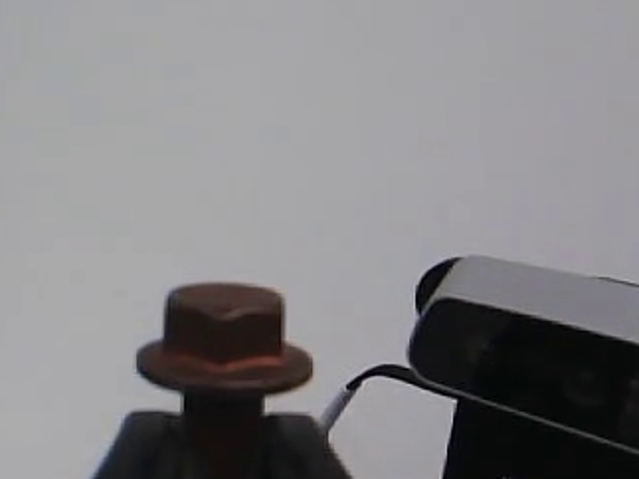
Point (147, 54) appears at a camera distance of 0.541m.
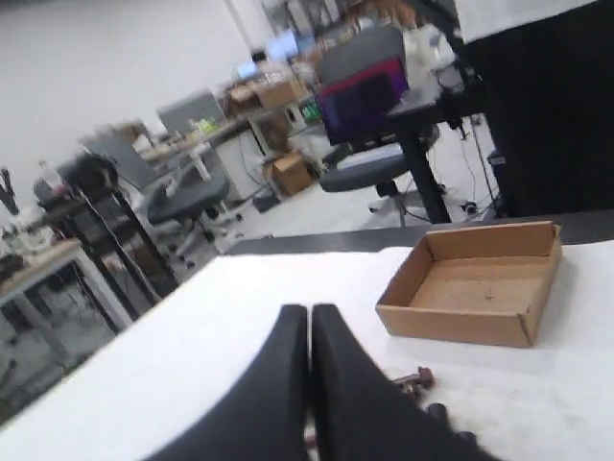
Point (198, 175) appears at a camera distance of 3.694m.
